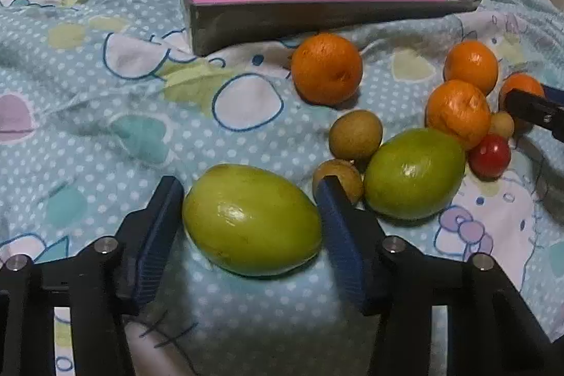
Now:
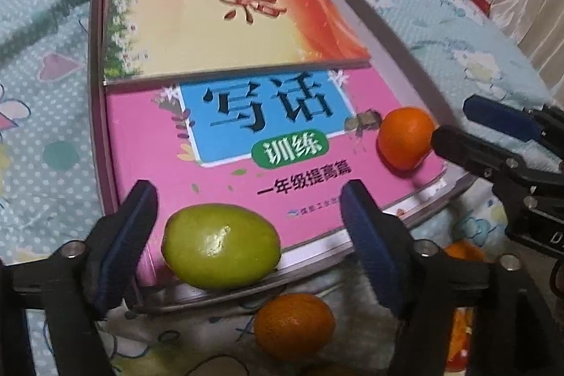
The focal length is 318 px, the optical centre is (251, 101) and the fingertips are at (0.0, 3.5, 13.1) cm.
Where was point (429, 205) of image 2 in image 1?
[435, 9]
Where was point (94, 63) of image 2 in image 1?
out of view
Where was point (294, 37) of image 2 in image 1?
out of view
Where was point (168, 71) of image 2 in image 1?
out of view
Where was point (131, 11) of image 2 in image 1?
out of view
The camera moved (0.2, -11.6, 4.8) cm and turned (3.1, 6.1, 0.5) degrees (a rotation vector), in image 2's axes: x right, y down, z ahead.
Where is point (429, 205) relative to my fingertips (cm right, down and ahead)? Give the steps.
Match in image 1: (435, 9)
Lens distortion: too large to triangulate
Depth ≈ 15.7 cm
Right of the camera ≈ 10.4 cm
Down from the camera ≈ 6.1 cm
Offset = (right, down, depth) - fingertips = (10.4, 6.1, 15.7) - (0.0, 3.5, 13.1) = (10.4, 2.6, 2.6) cm
If I closed now, would that point be between the fingertips? no
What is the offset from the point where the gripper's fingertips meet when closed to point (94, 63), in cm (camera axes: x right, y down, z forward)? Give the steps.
Match in image 1: out of view, so can't triangulate
Depth ≈ 17.6 cm
Right of the camera ≈ -9.6 cm
Down from the camera ≈ -2.3 cm
Offset = (right, down, depth) - fingertips = (-9.6, -2.3, 17.6) - (0.0, 3.5, 13.1) = (-9.6, -5.8, 4.5) cm
If I closed now, would that point be between the fingertips? no
